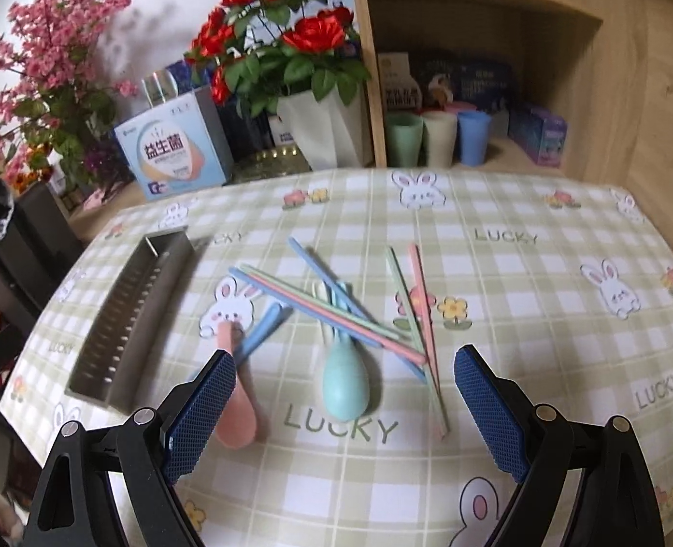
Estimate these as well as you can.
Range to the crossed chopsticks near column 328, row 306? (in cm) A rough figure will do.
Depth: 29 cm.
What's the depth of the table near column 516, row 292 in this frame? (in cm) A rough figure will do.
Around 28 cm.
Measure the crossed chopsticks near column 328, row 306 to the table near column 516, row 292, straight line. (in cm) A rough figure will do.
approx 20 cm
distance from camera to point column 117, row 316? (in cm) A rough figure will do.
The camera is 33 cm from point column 117, row 316.
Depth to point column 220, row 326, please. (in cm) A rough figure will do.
About 29 cm.
